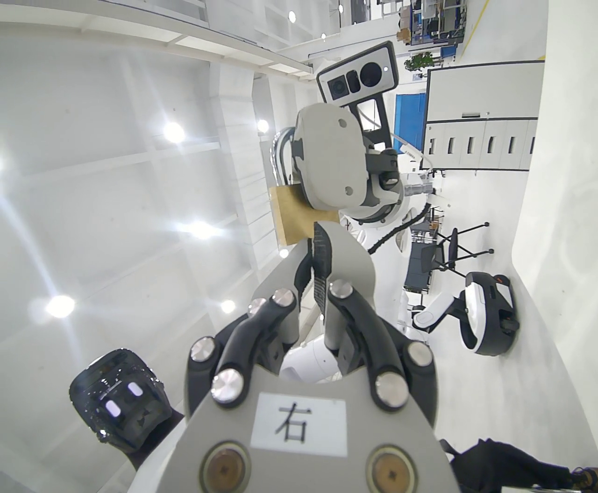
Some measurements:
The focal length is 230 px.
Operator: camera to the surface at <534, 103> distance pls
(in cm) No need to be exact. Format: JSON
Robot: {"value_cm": 125}
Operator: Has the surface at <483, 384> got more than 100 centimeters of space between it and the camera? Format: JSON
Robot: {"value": true}
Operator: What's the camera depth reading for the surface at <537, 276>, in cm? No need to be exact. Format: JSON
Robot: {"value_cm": 33}
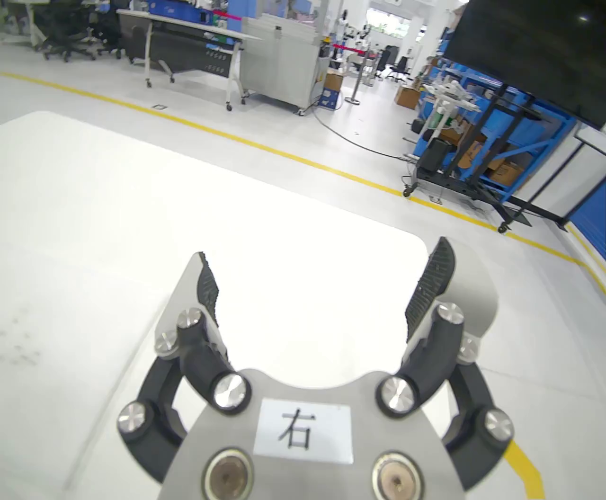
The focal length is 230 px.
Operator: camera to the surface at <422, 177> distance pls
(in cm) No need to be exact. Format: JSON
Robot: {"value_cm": 206}
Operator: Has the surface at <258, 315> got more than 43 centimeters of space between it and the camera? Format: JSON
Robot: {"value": false}
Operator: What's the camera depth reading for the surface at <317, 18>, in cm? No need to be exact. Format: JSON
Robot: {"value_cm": 233}
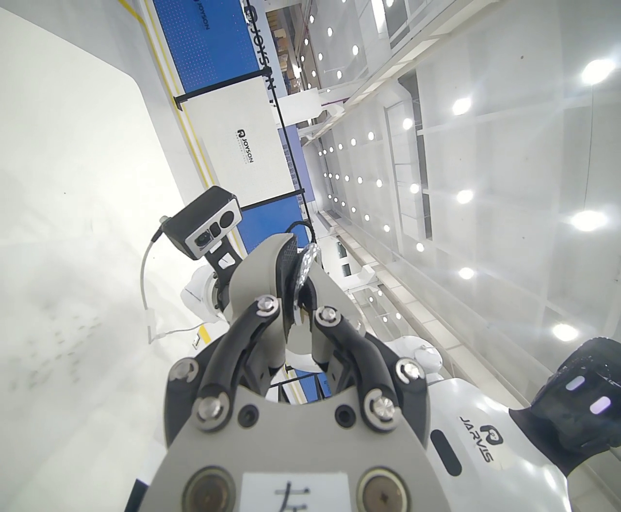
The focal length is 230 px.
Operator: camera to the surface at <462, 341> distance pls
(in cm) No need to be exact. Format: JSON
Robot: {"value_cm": 545}
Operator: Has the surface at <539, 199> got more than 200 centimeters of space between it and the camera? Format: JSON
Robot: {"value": true}
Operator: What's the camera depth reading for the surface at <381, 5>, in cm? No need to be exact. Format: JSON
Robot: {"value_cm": 444}
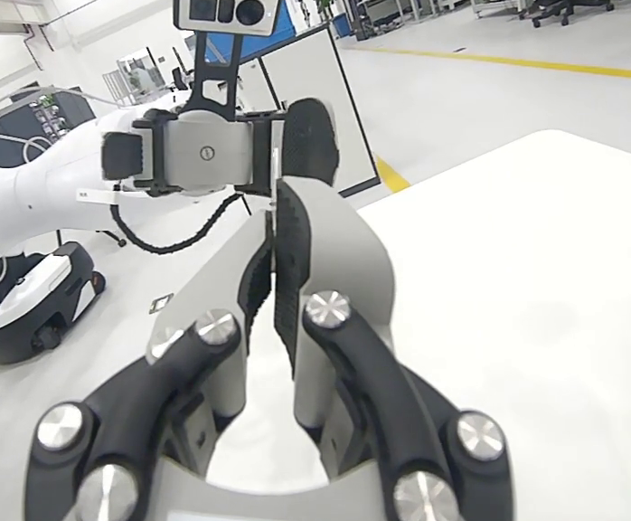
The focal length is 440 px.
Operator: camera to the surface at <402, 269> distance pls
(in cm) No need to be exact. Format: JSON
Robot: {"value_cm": 52}
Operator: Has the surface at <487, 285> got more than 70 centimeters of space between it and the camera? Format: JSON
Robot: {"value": false}
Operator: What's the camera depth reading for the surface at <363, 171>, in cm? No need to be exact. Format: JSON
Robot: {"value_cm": 233}
